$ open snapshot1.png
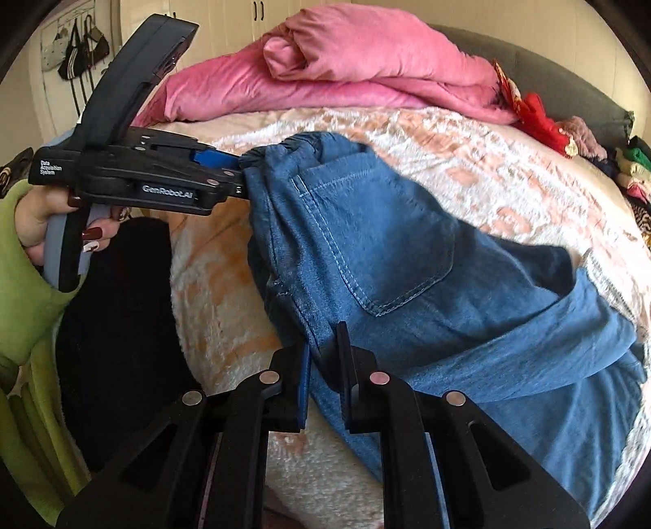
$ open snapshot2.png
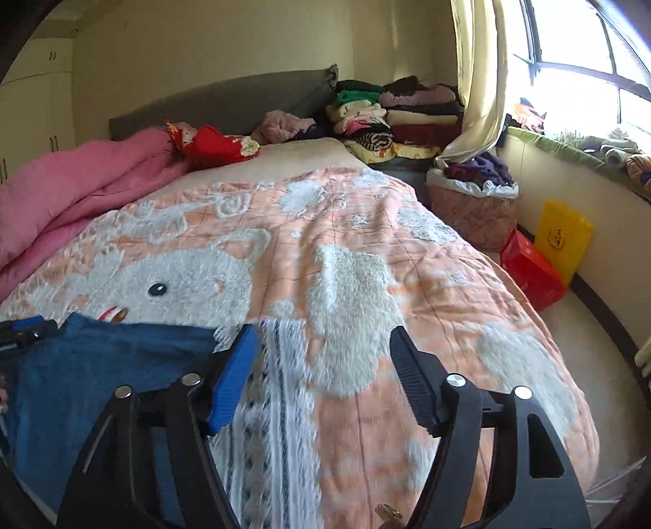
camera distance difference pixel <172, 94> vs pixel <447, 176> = 32.3 centimeters
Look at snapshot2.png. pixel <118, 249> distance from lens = 33.9 centimeters
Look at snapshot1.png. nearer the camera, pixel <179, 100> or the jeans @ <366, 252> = the jeans @ <366, 252>
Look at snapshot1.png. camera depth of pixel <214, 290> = 18.8 centimeters
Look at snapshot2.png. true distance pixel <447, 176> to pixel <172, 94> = 226.1 centimeters
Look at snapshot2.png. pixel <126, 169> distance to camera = 65.5 centimeters
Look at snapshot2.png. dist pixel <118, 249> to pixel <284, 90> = 184.6 centimeters
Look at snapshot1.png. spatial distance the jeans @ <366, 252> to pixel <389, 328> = 4.7 centimeters
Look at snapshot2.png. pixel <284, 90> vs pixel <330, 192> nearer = pixel <330, 192>
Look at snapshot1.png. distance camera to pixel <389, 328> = 13.0 centimeters
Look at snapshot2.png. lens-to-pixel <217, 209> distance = 43.5 centimeters
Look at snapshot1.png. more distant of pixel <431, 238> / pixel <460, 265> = pixel <431, 238>
